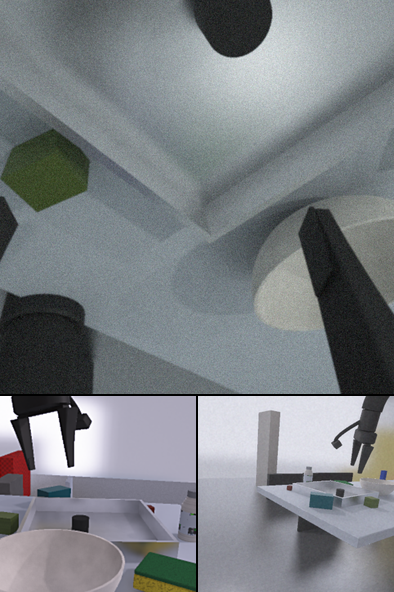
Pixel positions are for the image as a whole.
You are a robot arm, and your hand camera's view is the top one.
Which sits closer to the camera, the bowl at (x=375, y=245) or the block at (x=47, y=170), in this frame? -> the block
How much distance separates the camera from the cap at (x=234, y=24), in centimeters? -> 17.2 cm
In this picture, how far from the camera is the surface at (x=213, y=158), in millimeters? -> 266 mm
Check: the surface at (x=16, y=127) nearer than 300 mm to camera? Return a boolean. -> true
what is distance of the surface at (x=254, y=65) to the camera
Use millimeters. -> 221 mm
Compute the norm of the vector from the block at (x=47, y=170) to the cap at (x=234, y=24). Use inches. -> 5.5 in
